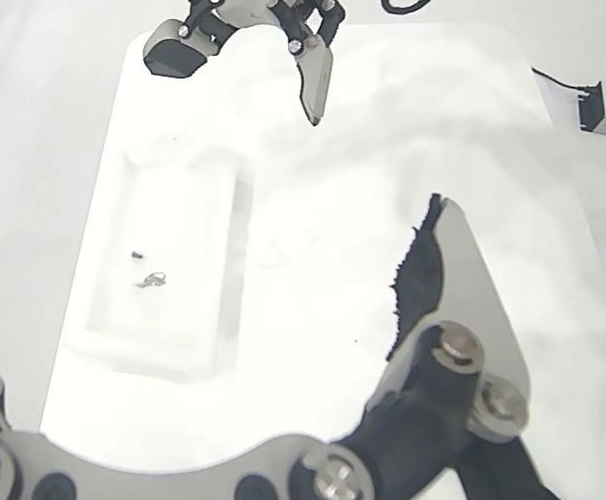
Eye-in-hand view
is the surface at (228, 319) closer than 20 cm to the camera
no

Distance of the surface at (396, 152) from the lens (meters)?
0.668

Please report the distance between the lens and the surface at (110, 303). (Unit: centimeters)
52.4

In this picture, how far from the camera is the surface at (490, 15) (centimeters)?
172.5

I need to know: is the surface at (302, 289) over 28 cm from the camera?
yes

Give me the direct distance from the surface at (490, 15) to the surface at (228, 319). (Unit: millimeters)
1634

